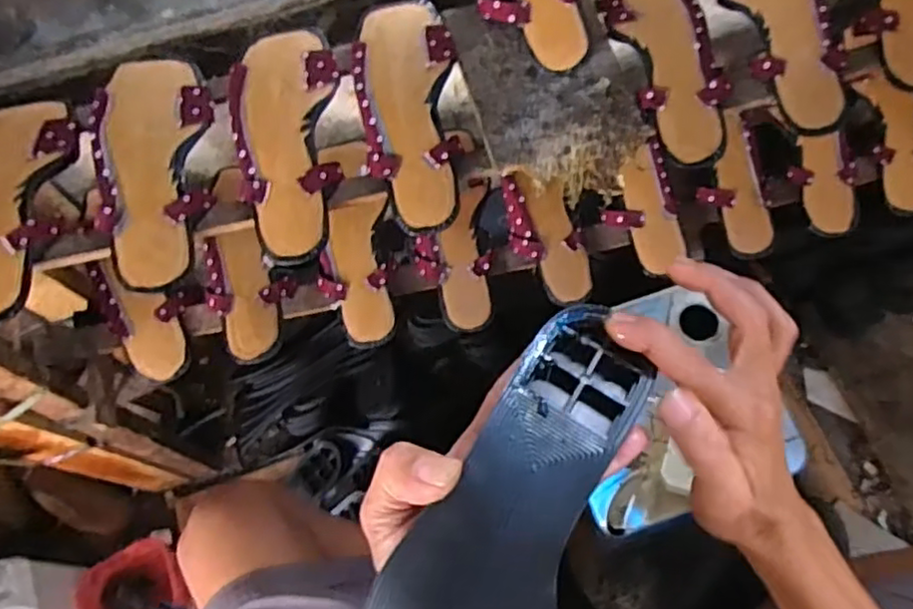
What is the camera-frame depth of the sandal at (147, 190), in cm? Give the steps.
Edges: (164, 59), (128, 289)
Physical span across the line of sight ≈ 19.7 cm
Span in pixels = sqrt((164 - 128)^2 + (289 - 59)^2) = 233 px
Focal length ≈ 670 px
Distance = focal length * physical span / span in pixels = 670 * 19.7 / 233 = 56.6 cm
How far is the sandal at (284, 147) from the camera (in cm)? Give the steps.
Edges: (295, 31), (275, 263)
Physical span across the line of sight ≈ 20.5 cm
Span in pixels = sqrt((295 - 275)^2 + (263 - 31)^2) = 233 px
Distance = focal length * physical span / span in pixels = 670 * 20.5 / 233 = 58.9 cm
